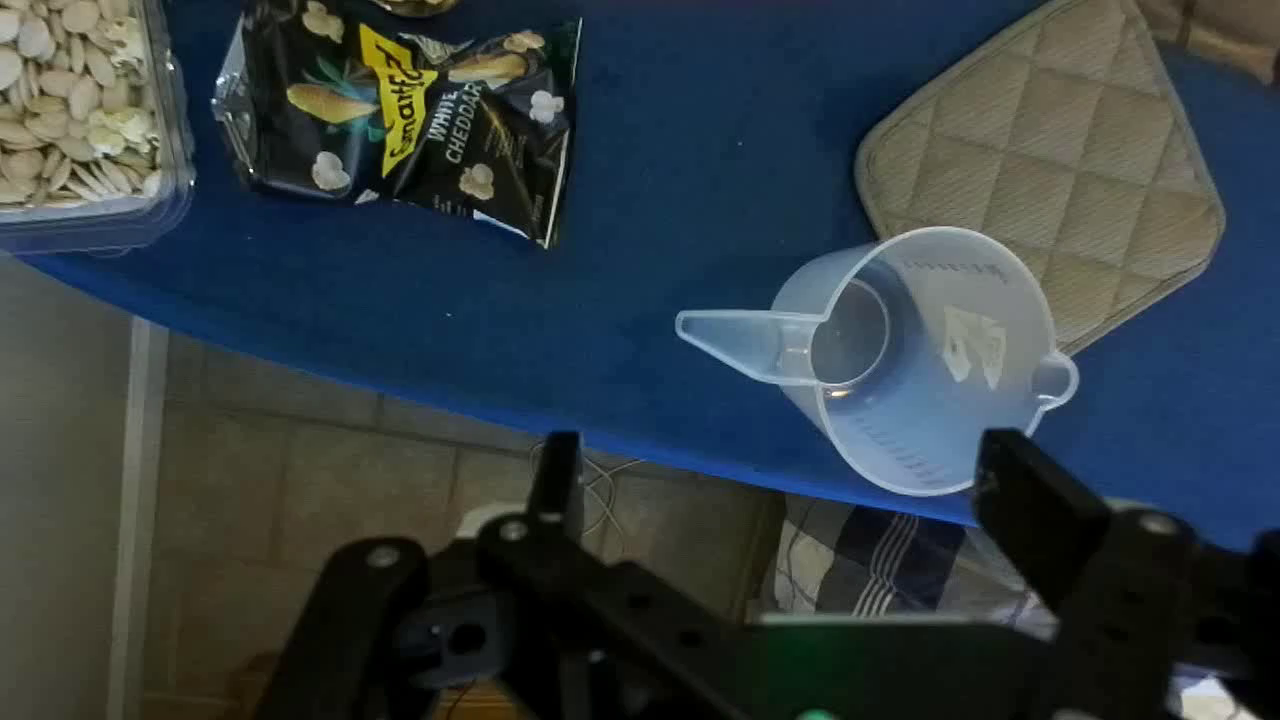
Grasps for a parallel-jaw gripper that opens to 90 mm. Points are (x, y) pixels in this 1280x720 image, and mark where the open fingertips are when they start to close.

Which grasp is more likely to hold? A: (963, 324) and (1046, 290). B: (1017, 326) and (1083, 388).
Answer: A

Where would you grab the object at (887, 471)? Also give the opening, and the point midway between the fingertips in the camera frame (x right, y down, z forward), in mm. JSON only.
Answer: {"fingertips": [[793, 443], [839, 386]], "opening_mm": 39, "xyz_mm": [92, 27, 390]}

